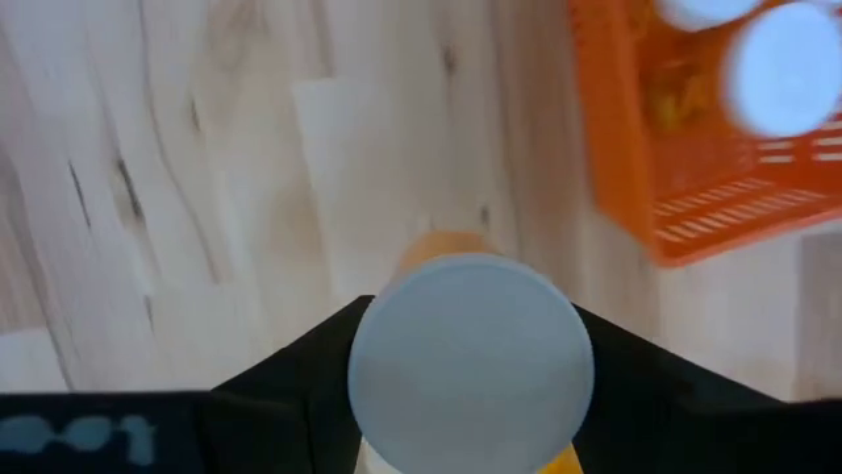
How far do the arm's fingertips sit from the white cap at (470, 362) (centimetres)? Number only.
3

